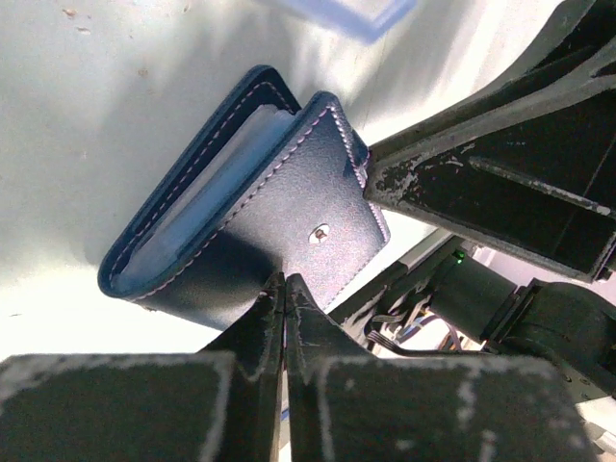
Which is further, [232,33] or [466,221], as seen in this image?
[466,221]

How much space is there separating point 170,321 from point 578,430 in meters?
0.130

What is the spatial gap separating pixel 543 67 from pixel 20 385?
181mm

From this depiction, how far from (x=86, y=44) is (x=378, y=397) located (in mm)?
82

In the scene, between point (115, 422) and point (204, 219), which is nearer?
point (115, 422)

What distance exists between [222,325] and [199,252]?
3.8 centimetres

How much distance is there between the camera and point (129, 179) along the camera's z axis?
100mm

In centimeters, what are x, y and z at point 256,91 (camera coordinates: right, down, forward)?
(-1.4, -3.8, 11.2)

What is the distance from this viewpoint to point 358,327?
0.308 meters

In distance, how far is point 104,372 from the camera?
0.106 feet

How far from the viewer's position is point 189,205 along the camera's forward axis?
0.108 meters

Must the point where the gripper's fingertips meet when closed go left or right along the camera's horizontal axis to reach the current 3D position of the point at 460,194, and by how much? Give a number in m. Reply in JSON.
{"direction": "right", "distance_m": 0.059}

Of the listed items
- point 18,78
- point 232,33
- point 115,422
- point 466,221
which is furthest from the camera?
point 466,221

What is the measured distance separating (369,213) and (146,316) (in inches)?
3.46

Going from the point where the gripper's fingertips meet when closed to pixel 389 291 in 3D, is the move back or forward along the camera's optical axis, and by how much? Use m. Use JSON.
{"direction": "forward", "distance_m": 0.168}

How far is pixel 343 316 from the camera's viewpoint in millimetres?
277

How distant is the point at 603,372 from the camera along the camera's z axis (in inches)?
11.58

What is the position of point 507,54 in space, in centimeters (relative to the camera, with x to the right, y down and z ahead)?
(12.0, -10.6, 25.3)

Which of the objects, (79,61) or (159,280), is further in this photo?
(159,280)

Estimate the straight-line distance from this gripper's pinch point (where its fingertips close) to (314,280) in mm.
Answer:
18

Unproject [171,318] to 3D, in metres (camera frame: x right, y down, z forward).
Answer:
(-0.047, 0.030, 0.140)

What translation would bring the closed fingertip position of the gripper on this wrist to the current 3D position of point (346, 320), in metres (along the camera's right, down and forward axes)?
(0.033, 0.041, 0.129)

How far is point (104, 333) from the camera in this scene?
120 mm

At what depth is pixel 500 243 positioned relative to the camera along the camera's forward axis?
0.142 m

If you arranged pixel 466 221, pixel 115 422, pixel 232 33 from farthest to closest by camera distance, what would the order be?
pixel 466 221, pixel 232 33, pixel 115 422

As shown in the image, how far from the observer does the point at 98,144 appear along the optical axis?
0.293 feet
